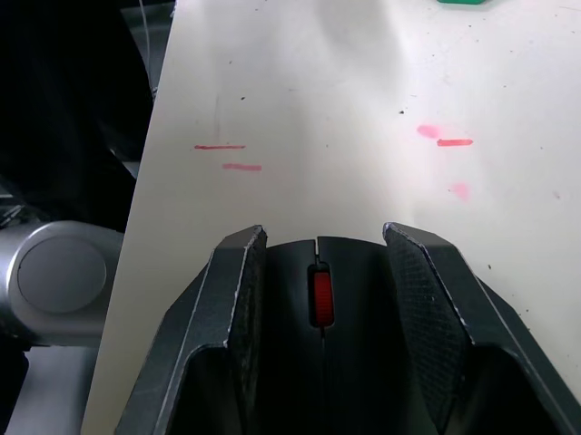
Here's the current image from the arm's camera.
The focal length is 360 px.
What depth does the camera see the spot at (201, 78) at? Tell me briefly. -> Roughly 16.2 cm.
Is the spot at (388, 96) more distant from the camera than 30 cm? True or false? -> false
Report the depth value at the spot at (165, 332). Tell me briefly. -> Looks like 6.1 cm.
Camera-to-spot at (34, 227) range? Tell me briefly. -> Somewhere near 26.3 cm.
